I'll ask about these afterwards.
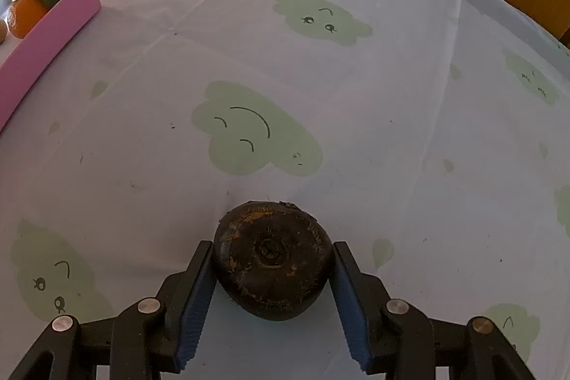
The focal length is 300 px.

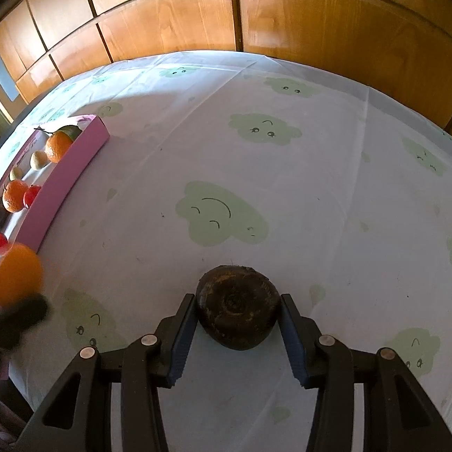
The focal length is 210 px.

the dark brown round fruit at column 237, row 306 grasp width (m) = 0.045
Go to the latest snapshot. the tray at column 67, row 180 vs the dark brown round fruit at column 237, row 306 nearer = dark brown round fruit
